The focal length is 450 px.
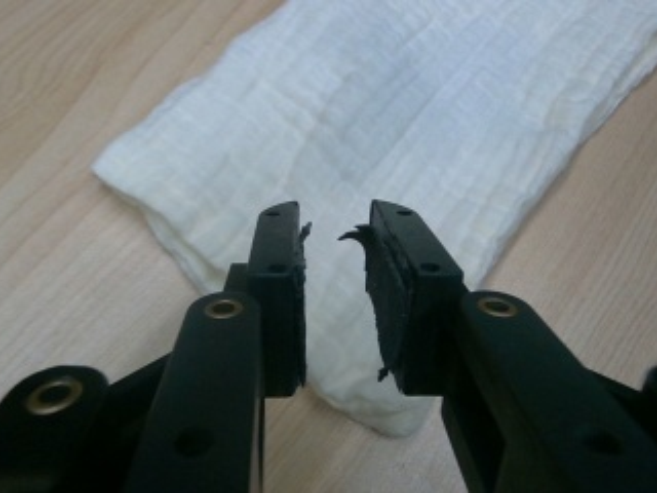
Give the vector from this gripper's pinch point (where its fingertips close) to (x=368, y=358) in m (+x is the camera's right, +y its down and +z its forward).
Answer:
(0.009, 0.034, 0.034)

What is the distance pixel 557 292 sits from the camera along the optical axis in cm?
16.3

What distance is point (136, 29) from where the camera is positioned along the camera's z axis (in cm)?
19.0

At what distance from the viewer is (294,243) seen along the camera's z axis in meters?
0.090

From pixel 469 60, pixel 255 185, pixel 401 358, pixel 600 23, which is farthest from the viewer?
pixel 600 23

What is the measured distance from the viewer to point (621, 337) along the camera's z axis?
15.9 centimetres

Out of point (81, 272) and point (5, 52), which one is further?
point (5, 52)

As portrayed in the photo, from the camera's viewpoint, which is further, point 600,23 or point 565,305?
point 600,23

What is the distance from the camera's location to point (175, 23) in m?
0.193

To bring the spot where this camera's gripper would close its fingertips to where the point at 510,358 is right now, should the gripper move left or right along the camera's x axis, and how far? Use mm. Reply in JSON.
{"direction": "right", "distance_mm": 22}

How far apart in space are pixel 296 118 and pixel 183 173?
0.161 ft

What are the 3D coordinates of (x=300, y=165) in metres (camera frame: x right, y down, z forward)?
(-0.011, -0.031, 0.171)

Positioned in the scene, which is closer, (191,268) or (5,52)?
(191,268)

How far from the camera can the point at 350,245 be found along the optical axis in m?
0.161

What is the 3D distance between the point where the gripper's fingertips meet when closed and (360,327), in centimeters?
4.6

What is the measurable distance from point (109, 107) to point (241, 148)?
5.6 cm

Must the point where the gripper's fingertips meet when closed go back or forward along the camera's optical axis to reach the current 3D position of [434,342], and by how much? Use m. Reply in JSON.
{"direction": "back", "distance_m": 0.028}

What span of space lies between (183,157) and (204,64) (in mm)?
48

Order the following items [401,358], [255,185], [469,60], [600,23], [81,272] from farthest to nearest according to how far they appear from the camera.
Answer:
[600,23] → [469,60] → [255,185] → [81,272] → [401,358]

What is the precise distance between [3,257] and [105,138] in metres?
0.056

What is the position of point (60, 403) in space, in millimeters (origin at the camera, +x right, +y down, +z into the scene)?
(-35, 20, 56)

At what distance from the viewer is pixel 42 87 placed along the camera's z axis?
17.3cm

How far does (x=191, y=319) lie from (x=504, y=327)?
0.050 meters

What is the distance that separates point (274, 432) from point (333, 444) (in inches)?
0.72

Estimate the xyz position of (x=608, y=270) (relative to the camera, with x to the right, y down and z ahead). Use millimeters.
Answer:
(103, 9, 170)

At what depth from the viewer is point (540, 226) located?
173 mm

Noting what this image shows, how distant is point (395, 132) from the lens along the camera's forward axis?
0.600 feet
